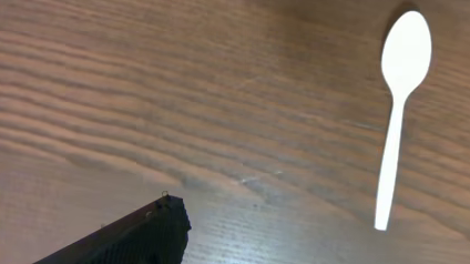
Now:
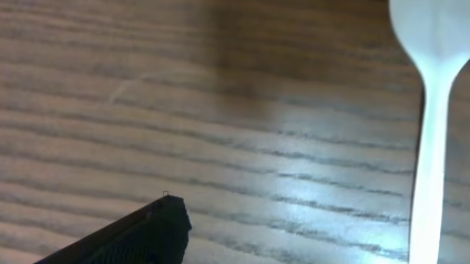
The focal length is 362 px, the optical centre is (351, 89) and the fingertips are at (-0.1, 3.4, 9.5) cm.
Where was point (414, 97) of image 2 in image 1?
[387, 105]
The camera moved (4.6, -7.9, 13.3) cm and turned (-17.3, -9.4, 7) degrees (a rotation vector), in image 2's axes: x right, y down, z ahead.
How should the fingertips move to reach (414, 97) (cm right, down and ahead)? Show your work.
Same point in image 1: (387, 105)
Lens distortion: small
Corrected for the turn = (387, 105) rotated by (17.3, 9.4, -7) degrees = (446, -16)
Parallax in y = -16 - 97 = -113 px
Pixels from centre = -16 - 89 = -105 px
Depth = (focal length * move down - pixels from centre * move ahead) / parallax = (362 * (-7.9) - (-105) * 13.3) / (-113) = (-2859.8 - (-1396.5)) / (-113) = -1463.3 / (-113) = 12.9 cm
Right of the camera = (x - centre x) * depth / focal length = (414 - 351) * 12.9 / 362 = 2.2 cm
Down from the camera = (y - centre y) * depth / focal length = (97 - 89) * 12.9 / 362 = 0.3 cm
From the fingertips = (right, down, depth) - fingertips = (2.2, 0.3, 12.9) - (-0.1, 3.4, 9.5) = (2.3, -3.1, 3.4) cm
If I closed now, would that point be between the fingertips? no
